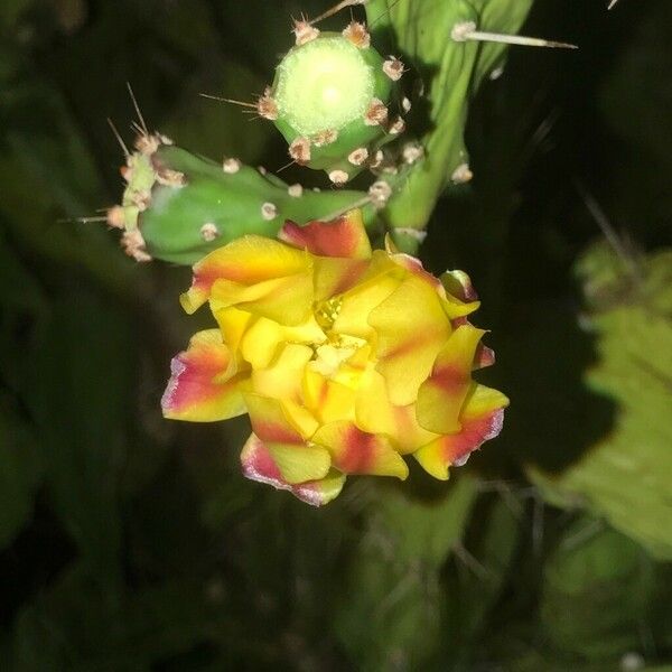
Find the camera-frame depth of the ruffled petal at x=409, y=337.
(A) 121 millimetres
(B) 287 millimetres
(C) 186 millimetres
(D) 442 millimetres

B

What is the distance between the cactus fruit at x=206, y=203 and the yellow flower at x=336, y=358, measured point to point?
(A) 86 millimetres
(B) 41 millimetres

B

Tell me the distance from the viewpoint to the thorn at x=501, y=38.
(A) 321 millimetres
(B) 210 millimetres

A

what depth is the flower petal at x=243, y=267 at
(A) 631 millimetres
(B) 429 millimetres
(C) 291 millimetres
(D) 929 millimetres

C

